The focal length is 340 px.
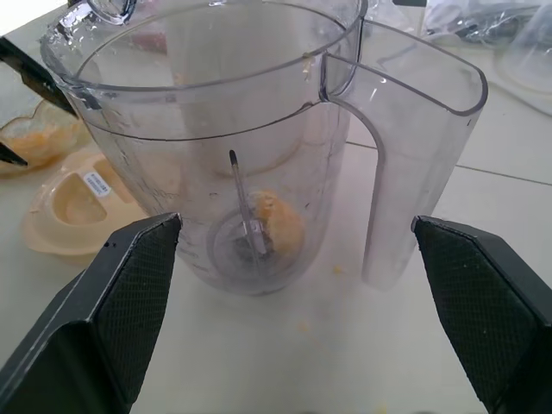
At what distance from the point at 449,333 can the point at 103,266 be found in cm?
8.0

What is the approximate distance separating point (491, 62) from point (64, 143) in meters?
0.48

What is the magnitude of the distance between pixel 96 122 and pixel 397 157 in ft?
0.31

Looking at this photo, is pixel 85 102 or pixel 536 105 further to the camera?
pixel 536 105

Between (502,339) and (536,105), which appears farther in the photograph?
(536,105)

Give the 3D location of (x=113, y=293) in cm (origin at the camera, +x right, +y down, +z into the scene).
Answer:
(-2.8, 1.5, 6.1)

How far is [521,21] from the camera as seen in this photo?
42.7 centimetres

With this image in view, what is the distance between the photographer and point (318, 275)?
0.749 ft

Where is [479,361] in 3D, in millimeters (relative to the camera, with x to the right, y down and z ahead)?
(43, 32, 70)

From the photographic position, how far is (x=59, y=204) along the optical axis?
0.27 meters

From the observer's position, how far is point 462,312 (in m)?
0.08

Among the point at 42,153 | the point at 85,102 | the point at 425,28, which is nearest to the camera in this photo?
the point at 85,102

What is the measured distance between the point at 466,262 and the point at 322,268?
15.9 centimetres

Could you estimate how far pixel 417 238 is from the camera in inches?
3.78

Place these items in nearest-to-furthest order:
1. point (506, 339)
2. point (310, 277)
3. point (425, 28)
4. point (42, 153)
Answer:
point (506, 339), point (310, 277), point (42, 153), point (425, 28)

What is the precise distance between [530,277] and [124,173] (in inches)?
4.99

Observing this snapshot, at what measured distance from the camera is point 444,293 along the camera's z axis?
0.08 meters

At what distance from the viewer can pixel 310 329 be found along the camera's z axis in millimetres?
206

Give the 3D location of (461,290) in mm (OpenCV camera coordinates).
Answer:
(43, 19, 77)

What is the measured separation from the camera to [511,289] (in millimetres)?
62

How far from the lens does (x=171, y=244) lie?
0.09 metres

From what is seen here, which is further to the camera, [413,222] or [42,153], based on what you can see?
[42,153]

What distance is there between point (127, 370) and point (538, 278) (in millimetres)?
80
